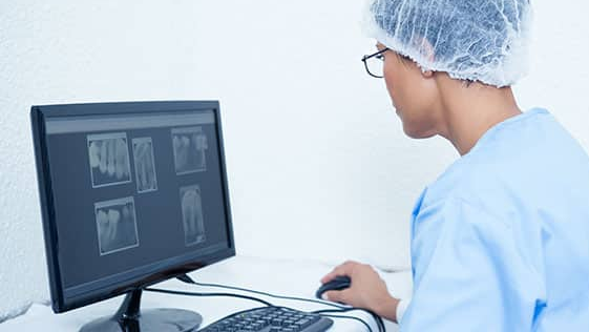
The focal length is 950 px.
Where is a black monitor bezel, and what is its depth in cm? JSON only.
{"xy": [49, 206], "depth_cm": 137.3}
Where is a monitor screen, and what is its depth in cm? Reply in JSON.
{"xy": [130, 194], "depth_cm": 150.5}
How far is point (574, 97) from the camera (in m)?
1.764
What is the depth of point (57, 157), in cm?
139.9
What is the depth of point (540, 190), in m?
1.287
